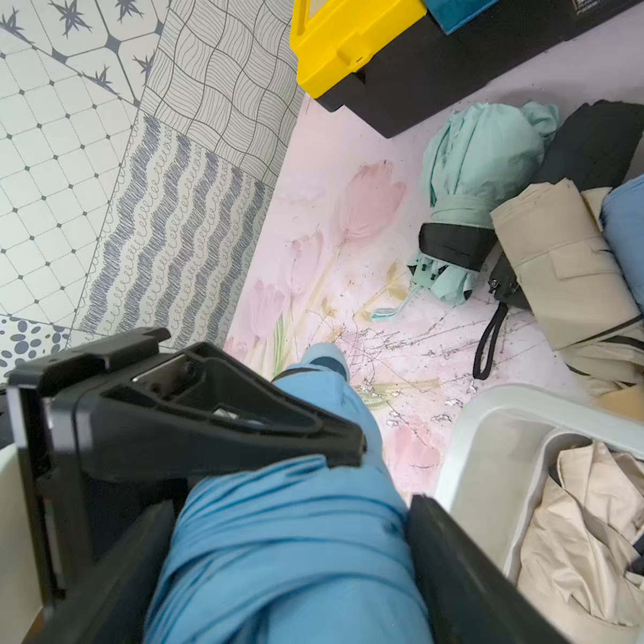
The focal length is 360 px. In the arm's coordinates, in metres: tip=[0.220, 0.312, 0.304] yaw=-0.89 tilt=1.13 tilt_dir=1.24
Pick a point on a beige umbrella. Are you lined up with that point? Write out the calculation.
Beige umbrella: at (550, 238)
Spot straight below the gripper: (553, 501)
Offset right in the image ~ 0.045 m
Offset up in the image ~ 0.150 m
Image right, in the arm's axes = (cos(yaw), sin(yaw)) = (cos(-0.89), sin(-0.89)) = (0.629, -0.777)
Image up, in the arm's axes = (-sin(yaw), cos(yaw)) = (0.777, 0.629)
Move = offset right * image right + offset up * image up = 0.045 * (0.629, -0.777) + 0.150 * (0.777, 0.629) = (0.145, 0.059) m
Target = tip + move = (0.220, 0.312) + (0.145, 0.059) = (0.365, 0.371) m
Length of the move = sqrt(0.145**2 + 0.059**2) = 0.157 m
Lined up (within 0.02 m)? 0.157 >= 0.02, so no
